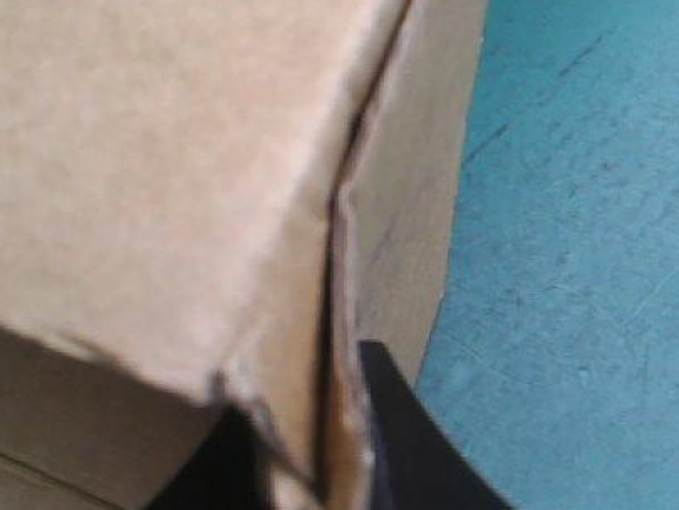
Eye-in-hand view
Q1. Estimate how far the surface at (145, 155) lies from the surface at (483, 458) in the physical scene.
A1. about 7.4 inches

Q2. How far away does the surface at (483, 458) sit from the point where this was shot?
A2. about 9.8 inches

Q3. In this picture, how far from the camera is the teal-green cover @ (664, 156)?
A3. about 11.4 inches

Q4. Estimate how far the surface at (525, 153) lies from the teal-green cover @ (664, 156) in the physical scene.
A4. about 1.8 inches

